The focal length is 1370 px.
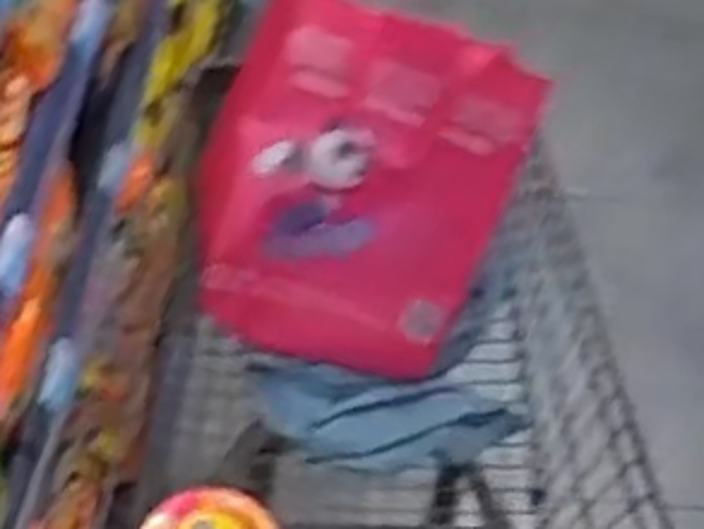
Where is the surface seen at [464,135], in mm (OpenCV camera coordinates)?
(105, -120, 1297)

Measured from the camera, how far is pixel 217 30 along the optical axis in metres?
2.33

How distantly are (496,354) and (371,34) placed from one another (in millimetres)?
356

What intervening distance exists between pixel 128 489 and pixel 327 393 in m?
0.47

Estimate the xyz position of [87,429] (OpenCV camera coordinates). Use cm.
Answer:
(-32.2, 20.1, 165.3)

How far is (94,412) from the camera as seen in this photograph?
5.433 ft

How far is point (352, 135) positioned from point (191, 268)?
0.54m

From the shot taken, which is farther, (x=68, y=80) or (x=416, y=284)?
(x=68, y=80)

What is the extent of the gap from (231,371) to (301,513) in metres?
0.19

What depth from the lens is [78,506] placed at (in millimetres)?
1626

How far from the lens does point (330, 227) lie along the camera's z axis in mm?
1339

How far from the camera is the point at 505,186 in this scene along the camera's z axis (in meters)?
1.31

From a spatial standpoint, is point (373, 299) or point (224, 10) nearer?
point (373, 299)

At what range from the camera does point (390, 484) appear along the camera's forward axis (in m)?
1.38

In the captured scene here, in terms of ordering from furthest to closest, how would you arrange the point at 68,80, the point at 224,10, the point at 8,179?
1. the point at 224,10
2. the point at 68,80
3. the point at 8,179

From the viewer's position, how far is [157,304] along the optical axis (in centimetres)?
177.0

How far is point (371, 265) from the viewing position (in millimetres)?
1360

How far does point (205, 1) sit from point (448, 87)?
100.4cm

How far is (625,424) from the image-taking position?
40.09 inches

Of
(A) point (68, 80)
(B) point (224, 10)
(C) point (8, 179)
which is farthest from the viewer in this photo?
(B) point (224, 10)

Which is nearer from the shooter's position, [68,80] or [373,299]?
[373,299]

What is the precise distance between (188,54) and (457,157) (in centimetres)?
99.3

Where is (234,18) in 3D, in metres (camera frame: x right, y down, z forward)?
(-0.206, -0.431, 2.409)
